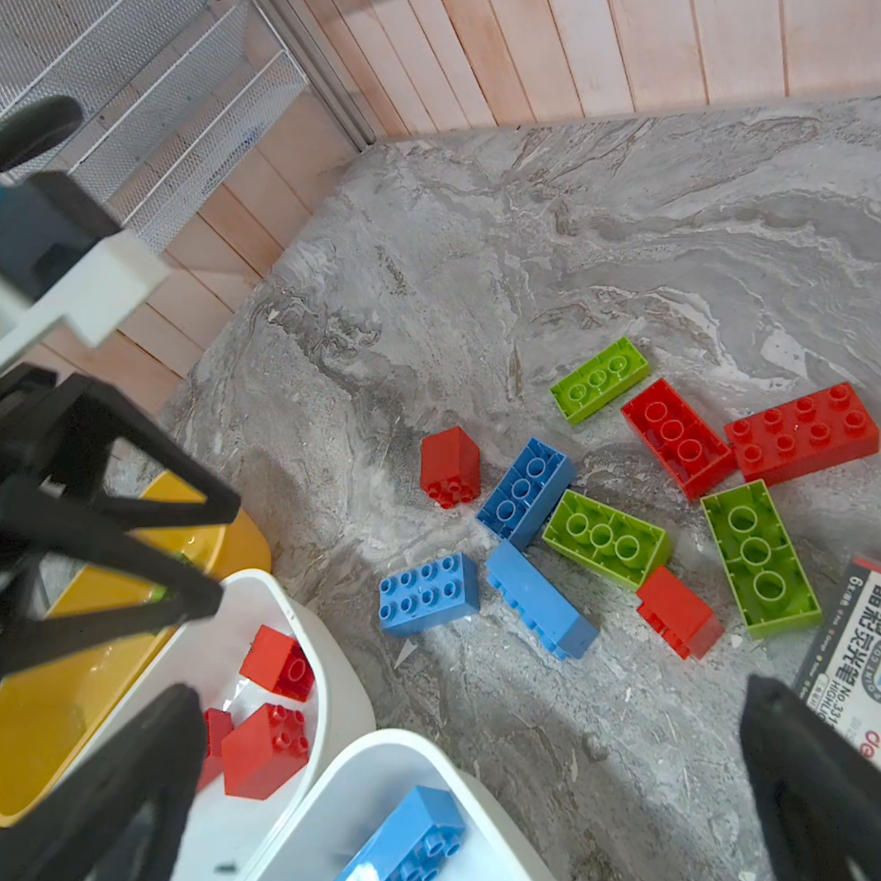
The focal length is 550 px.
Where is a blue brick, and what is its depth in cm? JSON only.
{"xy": [551, 618], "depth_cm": 29.0}
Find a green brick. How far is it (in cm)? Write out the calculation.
Position in the image: (777, 600)
Opposite edges: (727, 573), (792, 548)
Size in pixels = √((792 − 727)² + (573 − 548)²) = 70 px
Real size ≈ 3.2 cm
Distance = focal length × real size ÷ size in pixels = 550 × 3.2 ÷ 70 = 25.1 cm
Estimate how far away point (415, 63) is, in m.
0.726
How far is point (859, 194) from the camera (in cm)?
36.5
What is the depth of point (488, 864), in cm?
27.0
